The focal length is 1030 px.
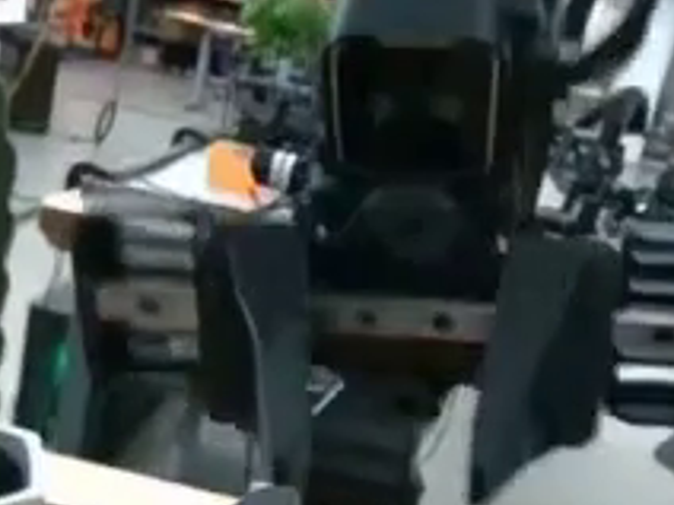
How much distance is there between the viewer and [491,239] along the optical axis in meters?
0.276

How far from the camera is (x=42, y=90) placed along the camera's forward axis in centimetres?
551.4

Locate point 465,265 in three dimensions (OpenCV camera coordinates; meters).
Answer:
(0.035, 0.004, 0.275)

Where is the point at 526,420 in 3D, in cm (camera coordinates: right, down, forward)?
(4.4, 4.0, 23.6)

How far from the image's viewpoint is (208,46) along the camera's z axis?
556.4 cm

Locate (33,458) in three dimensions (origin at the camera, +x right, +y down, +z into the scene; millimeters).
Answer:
(-165, 114, 569)

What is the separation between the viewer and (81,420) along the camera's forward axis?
2.002 metres

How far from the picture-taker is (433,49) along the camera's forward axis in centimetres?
27.3

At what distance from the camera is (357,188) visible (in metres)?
0.287

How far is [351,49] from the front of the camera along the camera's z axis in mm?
279

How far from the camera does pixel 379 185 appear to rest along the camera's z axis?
283 mm

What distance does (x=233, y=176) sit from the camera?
84.17 inches
